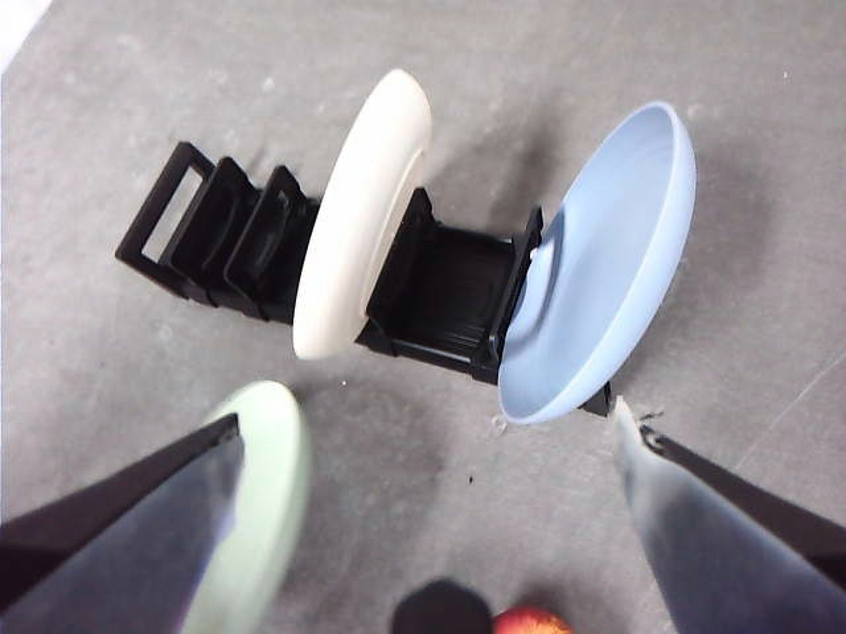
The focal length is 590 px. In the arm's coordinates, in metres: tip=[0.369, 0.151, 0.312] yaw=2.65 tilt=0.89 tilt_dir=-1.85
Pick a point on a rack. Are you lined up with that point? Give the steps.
Rack: pixel (435, 299)
Where the gripper would land if it went straight down: (541, 564)
Gap right in the image ≈ -0.066 m
Gap up in the image ≈ 0.193 m
Image right, in the arm's axes = (cos(yaw), sin(yaw)) = (cos(2.65), sin(2.65)) = (-0.882, 0.472)
Image up, in the arm's axes = (-sin(yaw), cos(yaw)) = (-0.472, -0.882)
Move = gap right * image right + gap up * image up = -0.066 * (-0.882, 0.472) + 0.193 * (-0.472, -0.882) = (-0.033, -0.201) m
New position = tip + move = (0.369, 0.151) + (-0.033, -0.201) = (0.336, -0.050) m
Distance to move = sqrt((-0.033)^2 + (-0.201)^2) = 0.204 m
Lined up (within 0.02 m)? 0.204 >= 0.02, so no
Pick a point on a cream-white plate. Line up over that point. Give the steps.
Cream-white plate: pixel (361, 210)
Where the gripper would land if it went straight down: (541, 564)
Gap right in the image ≈ -0.066 m
Gap up in the image ≈ 0.154 m
Image right, in the arm's axes = (cos(yaw), sin(yaw)) = (cos(2.65), sin(2.65)) = (-0.882, 0.472)
Image up, in the arm's axes = (-sin(yaw), cos(yaw)) = (-0.472, -0.882)
Move = gap right * image right + gap up * image up = -0.066 * (-0.882, 0.472) + 0.154 * (-0.472, -0.882) = (-0.014, -0.167) m
New position = tip + move = (0.369, 0.151) + (-0.014, -0.167) = (0.355, -0.016) m
Distance to move = sqrt((-0.014)^2 + (-0.167)^2) = 0.168 m
Lined up before the move (within 0.02 m)? 0.168 >= 0.02, so no
